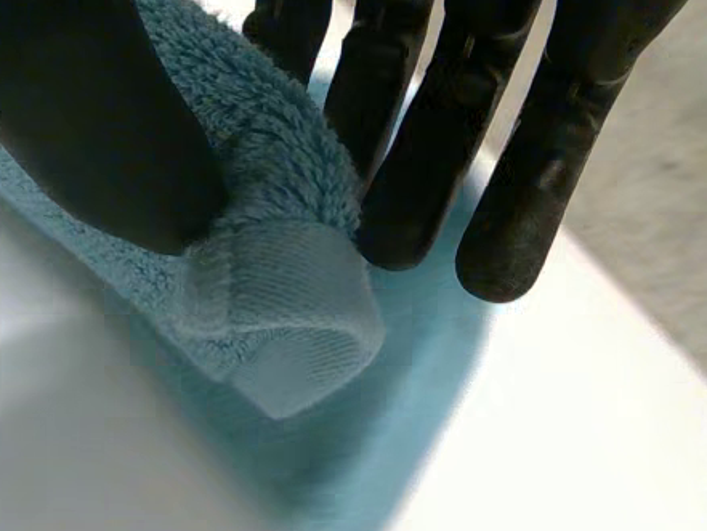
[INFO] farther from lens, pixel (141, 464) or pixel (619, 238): pixel (619, 238)
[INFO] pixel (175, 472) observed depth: 17.6 cm
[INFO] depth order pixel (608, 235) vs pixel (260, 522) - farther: pixel (608, 235)
